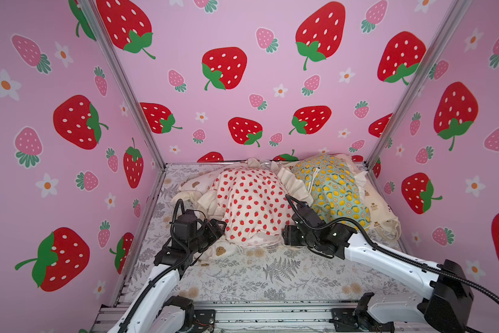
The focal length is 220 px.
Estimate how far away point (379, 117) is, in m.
1.064
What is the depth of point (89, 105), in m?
0.740
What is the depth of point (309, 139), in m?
1.170
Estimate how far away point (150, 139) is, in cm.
110.3
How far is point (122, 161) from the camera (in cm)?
92.0
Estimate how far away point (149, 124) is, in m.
1.073
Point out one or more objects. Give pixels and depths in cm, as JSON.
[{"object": "cream animal print pillow", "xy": [383, 218], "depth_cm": 93.3}]
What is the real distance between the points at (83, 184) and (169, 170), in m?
0.529
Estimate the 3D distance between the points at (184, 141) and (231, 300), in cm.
80.6
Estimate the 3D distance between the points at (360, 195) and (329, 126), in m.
0.411
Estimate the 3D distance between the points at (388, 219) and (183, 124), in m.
1.050
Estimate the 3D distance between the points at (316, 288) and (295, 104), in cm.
78.8
